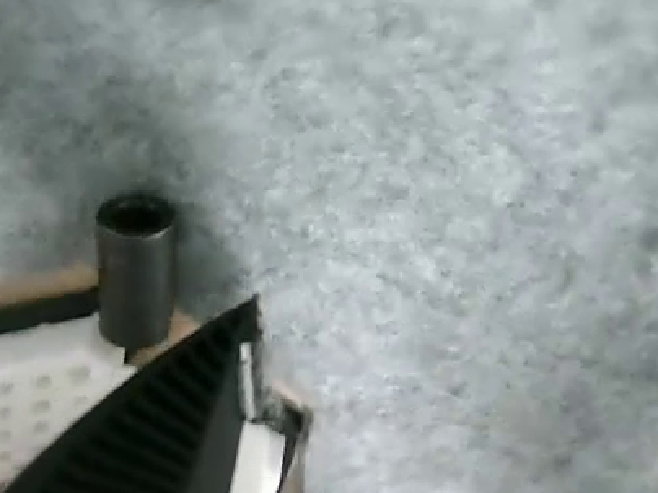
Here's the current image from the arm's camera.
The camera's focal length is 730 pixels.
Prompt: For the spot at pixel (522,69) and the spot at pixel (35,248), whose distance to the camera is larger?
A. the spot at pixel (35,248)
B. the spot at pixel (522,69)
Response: A

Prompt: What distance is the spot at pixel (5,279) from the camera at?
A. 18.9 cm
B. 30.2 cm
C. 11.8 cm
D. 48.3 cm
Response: A

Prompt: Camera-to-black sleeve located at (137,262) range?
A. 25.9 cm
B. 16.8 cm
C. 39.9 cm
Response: B

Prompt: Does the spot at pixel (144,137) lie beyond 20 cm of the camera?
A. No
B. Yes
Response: A

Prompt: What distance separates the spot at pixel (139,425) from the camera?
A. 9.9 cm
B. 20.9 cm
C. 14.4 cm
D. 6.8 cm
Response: A

